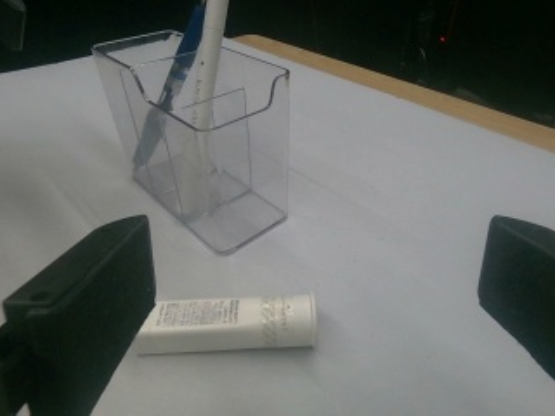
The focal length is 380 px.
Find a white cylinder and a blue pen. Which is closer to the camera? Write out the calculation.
White cylinder: at (198, 325), depth ≈ 17.3 cm
Blue pen: at (151, 132), depth ≈ 22.6 cm
Depths: 17.3 < 22.6
Closer: white cylinder
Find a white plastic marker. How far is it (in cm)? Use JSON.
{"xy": [198, 163], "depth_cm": 19.6}
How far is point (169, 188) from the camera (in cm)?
24.6
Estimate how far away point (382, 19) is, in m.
1.548
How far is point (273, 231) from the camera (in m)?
0.253
